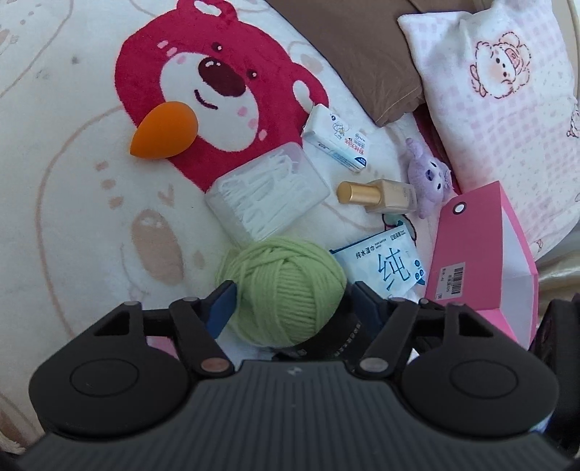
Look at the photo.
spatial distance the surface at column 200, row 106 to the surface at column 434, row 268: 0.341 metres
the green yarn ball located at column 286, row 290 distance from viewpoint: 0.136 metres
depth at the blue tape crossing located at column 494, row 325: blue tape crossing not visible
line length the surface at column 368, row 222 to the pink open box located at column 486, row 254: 0.158 metres
the surface at column 135, row 237/the gold-capped bottle located at column 377, row 194 farther from lens: the gold-capped bottle located at column 377, row 194
